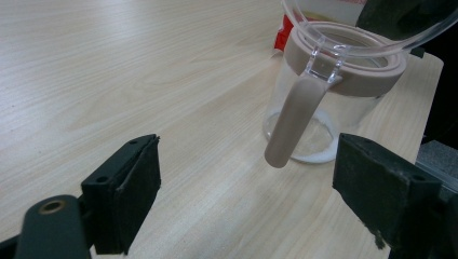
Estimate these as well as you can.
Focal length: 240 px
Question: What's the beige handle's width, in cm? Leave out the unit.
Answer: 1.7

